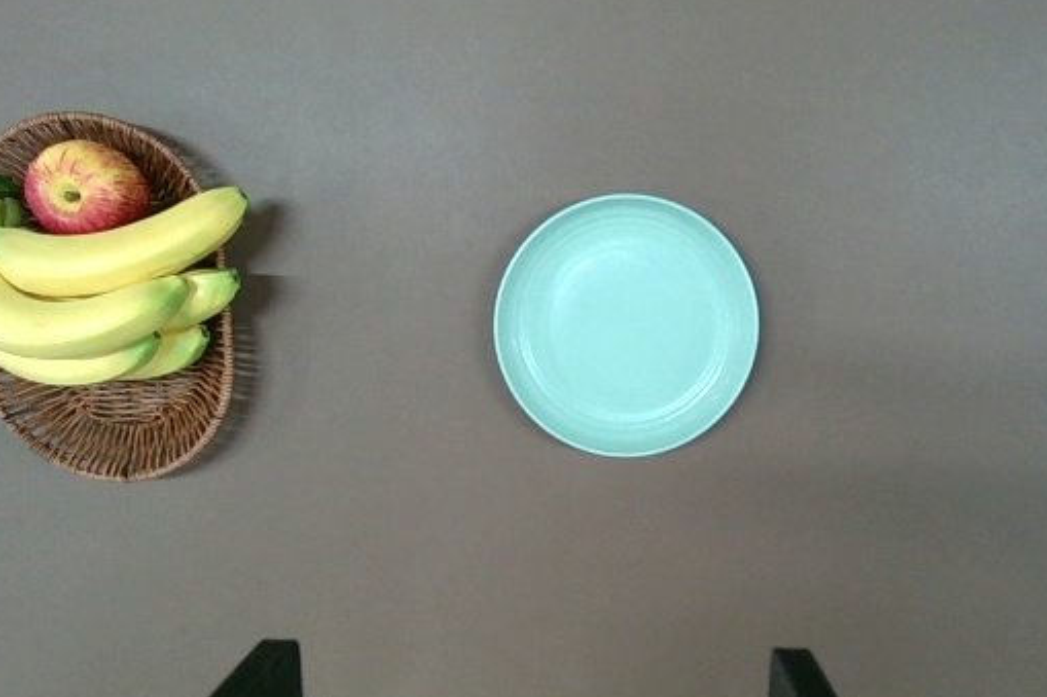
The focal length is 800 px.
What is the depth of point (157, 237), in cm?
54.7
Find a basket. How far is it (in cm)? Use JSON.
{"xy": [118, 426], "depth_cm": 64.7}
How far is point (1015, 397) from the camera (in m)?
0.622
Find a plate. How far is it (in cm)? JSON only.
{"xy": [624, 325], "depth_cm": 62.0}
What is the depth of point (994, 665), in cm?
66.5
